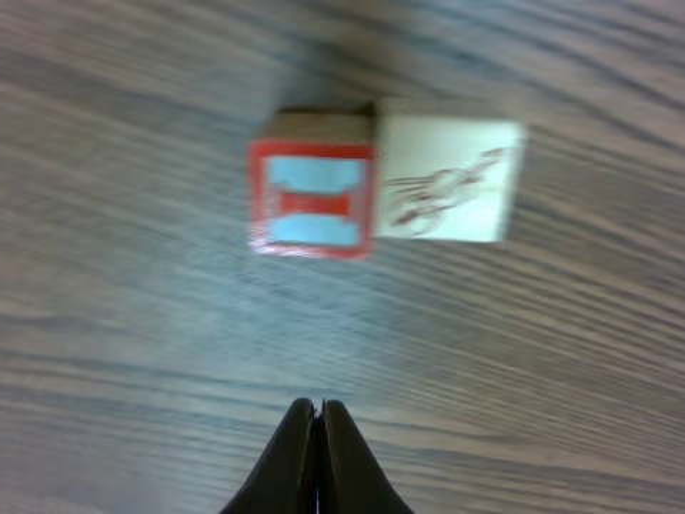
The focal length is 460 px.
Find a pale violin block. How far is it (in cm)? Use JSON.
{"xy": [451, 143], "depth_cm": 10.3}
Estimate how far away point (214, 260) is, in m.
0.157
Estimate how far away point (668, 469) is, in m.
0.182
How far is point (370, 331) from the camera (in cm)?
16.5
